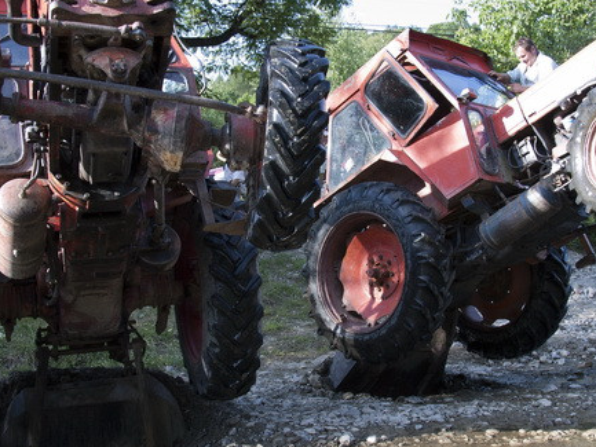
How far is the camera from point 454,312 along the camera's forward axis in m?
8.11

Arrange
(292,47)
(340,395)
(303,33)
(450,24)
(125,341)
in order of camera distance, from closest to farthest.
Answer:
(292,47), (125,341), (340,395), (303,33), (450,24)

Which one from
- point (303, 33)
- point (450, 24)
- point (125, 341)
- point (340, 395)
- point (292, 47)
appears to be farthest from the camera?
point (450, 24)

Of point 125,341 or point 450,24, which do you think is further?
point 450,24

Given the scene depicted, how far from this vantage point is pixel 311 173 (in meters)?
4.83

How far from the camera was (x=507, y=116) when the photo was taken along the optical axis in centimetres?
773

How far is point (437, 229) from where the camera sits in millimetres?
7525

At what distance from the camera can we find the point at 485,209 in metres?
7.71

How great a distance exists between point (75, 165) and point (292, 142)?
49.0 inches

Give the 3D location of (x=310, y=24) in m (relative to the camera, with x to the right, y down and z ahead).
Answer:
(0.20, -3.24, 16.35)

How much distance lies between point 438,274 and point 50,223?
2.95 metres

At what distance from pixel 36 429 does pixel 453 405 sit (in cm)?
291

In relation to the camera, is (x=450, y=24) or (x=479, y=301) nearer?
(x=479, y=301)

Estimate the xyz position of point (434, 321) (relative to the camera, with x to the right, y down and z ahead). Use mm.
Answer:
(998, 715, 7384)

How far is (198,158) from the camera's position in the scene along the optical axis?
5497 millimetres

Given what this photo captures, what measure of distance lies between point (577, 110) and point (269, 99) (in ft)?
9.71

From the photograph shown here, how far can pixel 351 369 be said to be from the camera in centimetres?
806

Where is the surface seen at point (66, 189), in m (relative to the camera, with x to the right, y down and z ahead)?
(-1.21, -0.18, 5.29)

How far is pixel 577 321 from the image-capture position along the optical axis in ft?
42.8

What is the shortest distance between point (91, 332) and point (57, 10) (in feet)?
8.61

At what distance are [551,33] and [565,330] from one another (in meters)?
13.0

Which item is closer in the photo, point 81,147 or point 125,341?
point 81,147

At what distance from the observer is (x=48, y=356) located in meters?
6.57
